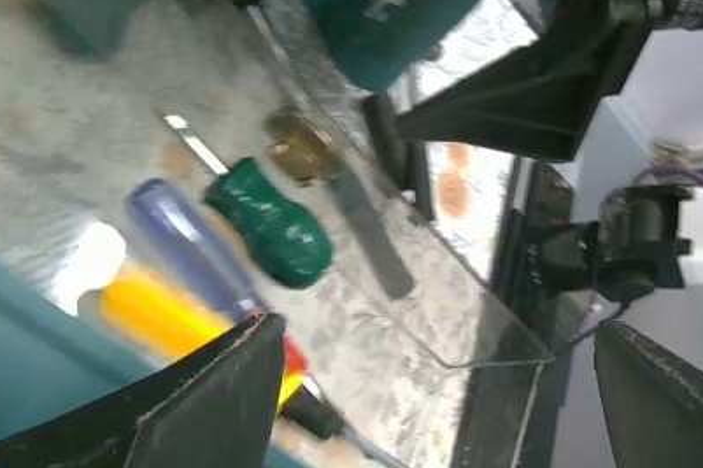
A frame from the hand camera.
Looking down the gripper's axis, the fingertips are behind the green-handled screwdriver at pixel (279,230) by 0.11 meters.
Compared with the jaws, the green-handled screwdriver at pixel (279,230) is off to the left.
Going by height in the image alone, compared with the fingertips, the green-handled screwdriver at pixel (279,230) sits higher.
